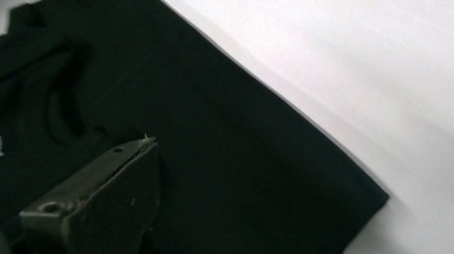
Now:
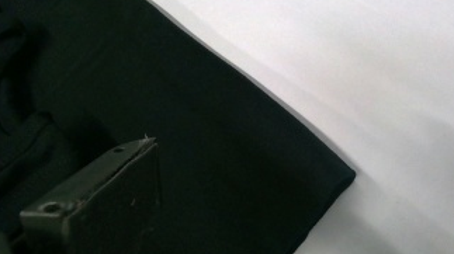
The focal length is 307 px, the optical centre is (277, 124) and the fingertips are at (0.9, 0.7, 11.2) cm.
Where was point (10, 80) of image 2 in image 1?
[59, 93]
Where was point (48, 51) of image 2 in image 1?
[92, 65]
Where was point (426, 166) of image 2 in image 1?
[453, 191]
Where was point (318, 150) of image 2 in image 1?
[355, 173]
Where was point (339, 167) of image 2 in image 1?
[374, 190]
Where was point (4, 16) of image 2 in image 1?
[52, 31]
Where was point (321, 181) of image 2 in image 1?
[356, 201]
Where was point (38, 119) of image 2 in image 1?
[96, 133]
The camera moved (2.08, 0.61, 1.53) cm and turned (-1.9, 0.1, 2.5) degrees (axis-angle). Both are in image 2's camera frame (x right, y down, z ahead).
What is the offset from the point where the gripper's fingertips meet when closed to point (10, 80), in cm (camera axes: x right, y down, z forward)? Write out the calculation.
Match in image 1: (59, 93)
Lens distortion: small
Without the rotation = (59, 93) rotated by (1.9, -0.1, -2.5) degrees = (56, 92)
Parallax in x = 56 - 10 = 46 px
Pixels from centre = 56 - 277 = -221 px
Depth = (focal length · move right - pixels from centre · move ahead) / parallax = (307 · 2.08 - (-221) · 1.53) / 46 = (638.56 - (-338.13)) / 46 = 976.69 / 46 = 21.2 cm
Right of the camera ≈ -18.7 cm
Down from the camera ≈ -3.1 cm
From the fingertips = (right, down, depth) - fingertips = (-18.7, -3.1, 21.2) - (0.9, 0.7, 11.2) = (-19.6, -3.8, 10.0) cm
Between the fingers? no
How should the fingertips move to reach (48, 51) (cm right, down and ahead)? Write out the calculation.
Match in image 1: (92, 65)
Lens distortion: small
Without the rotation = (92, 65) rotated by (1.9, -0.1, -2.5) degrees = (87, 63)
Parallax in x = 87 - 48 = 39 px
Pixels from centre = 87 - 277 = -190 px
Depth = (focal length · move right - pixels from centre · move ahead) / parallax = (307 · 2.08 - (-190) · 1.53) / 39 = (638.56 - (-290.7)) / 39 = 929.26 / 39 = 23.8 cm
Right of the camera ≈ -18.0 cm
Down from the camera ≈ -5.8 cm
From the fingertips = (right, down, depth) - fingertips = (-18.0, -5.8, 23.8) - (0.9, 0.7, 11.2) = (-18.9, -6.5, 12.6) cm
Between the fingers? no
